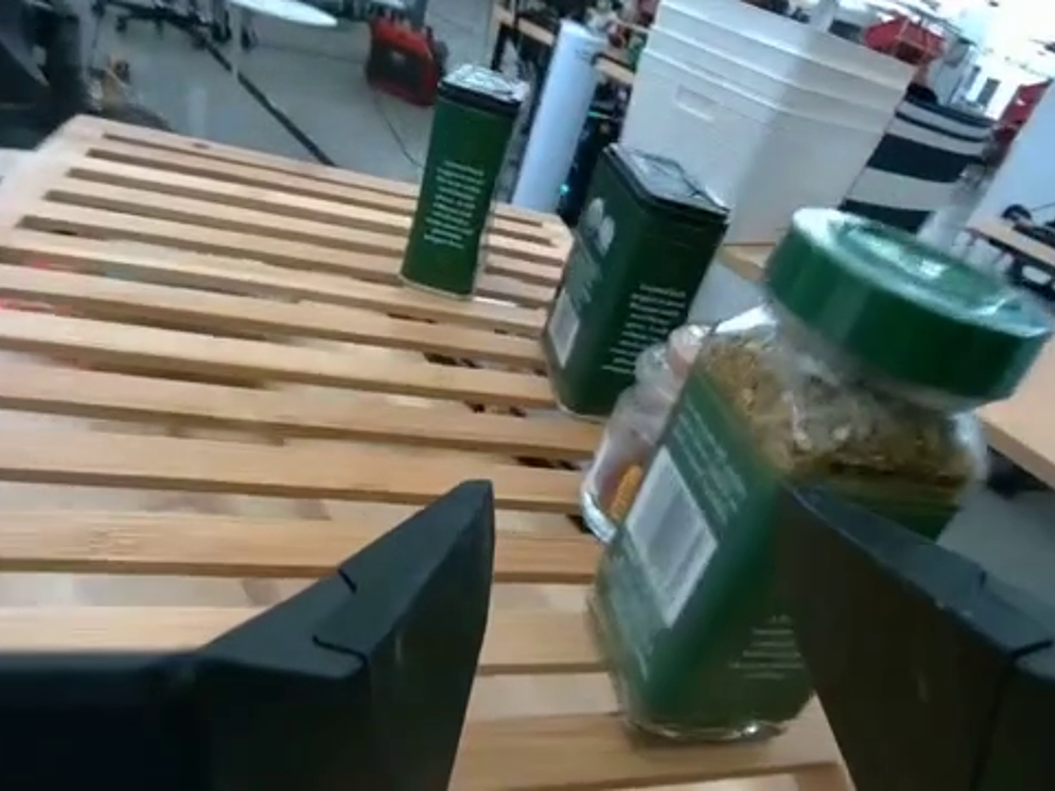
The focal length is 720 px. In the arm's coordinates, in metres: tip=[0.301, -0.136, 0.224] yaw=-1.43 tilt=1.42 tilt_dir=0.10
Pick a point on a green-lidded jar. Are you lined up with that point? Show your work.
Green-lidded jar: at (737, 572)
Spot straight below the gripper: (521, 766)
Gap right in the image ≈ 0.027 m
Gap up in the image ≈ 0.011 m
Image right, in the arm's axes = (cos(yaw), sin(yaw)) = (cos(-1.43), sin(-1.43)) = (0.140, -0.990)
Image up, in the arm's axes = (-sin(yaw), cos(yaw)) = (0.990, 0.140)
Move = gap right × image right + gap up × image up = 0.027 × (0.140, -0.990) + 0.011 × (0.990, 0.140) = (0.015, -0.025) m
Target = tip + move = (0.301, -0.136) + (0.015, -0.025) = (0.316, -0.161) m
Distance to move = √(0.015² + (-0.025)²) = 0.029 m
Lined up (within 0.02 m)? 0.029 ≥ 0.02, so no
